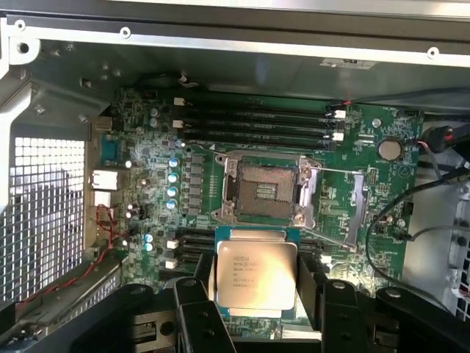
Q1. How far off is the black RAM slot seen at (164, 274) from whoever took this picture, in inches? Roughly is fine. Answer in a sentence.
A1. From the viewpoint of this photo, the black RAM slot seen at (164, 274) is 12 inches away.

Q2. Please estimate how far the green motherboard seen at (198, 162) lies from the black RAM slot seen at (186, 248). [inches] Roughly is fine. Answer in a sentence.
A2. The straight-line distance between the green motherboard seen at (198, 162) and the black RAM slot seen at (186, 248) is 3 inches.

